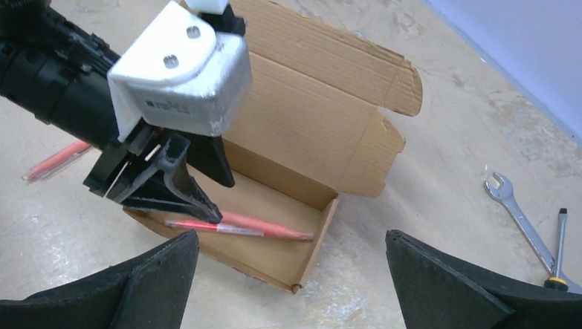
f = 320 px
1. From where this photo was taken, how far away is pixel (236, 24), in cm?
13.9 centimetres
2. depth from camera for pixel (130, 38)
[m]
0.434 metres
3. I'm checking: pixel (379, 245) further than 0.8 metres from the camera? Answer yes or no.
No
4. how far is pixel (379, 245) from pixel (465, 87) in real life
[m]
0.275 metres
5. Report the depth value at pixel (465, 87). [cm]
46.0 centimetres
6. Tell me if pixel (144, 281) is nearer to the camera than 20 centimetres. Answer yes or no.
Yes
